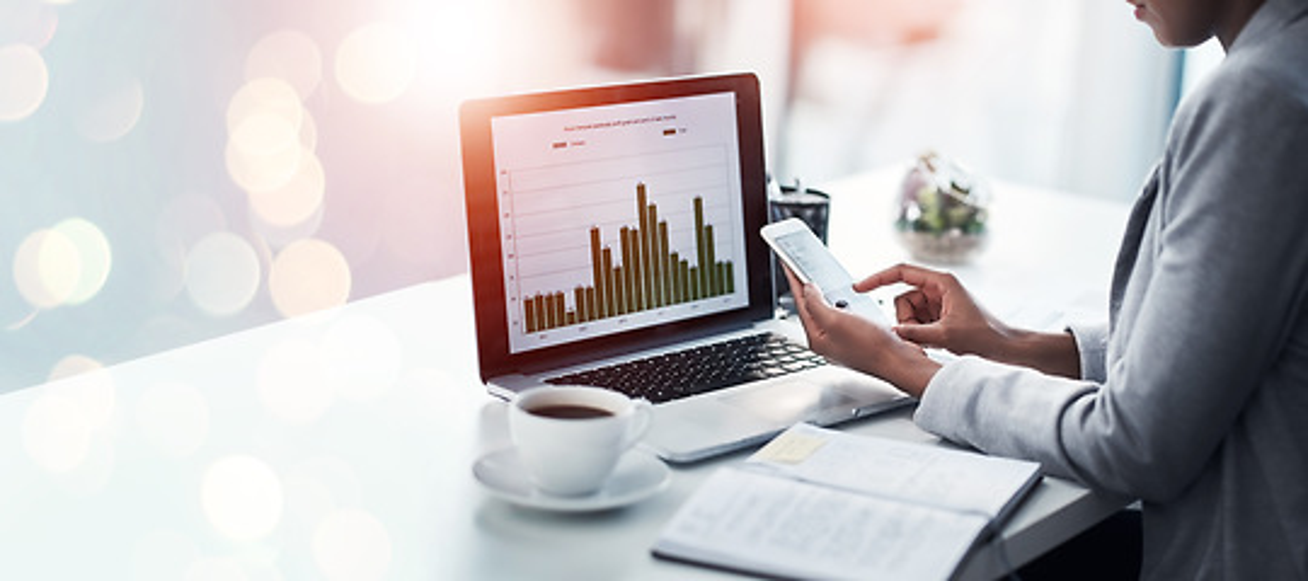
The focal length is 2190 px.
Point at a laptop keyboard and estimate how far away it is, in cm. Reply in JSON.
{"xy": [701, 369], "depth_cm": 189.4}
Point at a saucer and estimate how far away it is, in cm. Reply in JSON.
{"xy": [609, 495], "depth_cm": 159.3}
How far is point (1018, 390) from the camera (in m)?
1.69
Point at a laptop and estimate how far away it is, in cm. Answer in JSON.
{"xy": [640, 262], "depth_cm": 194.2}
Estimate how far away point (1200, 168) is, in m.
1.57
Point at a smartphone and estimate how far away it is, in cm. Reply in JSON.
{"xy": [819, 267], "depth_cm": 191.2}
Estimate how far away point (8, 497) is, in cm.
164.7
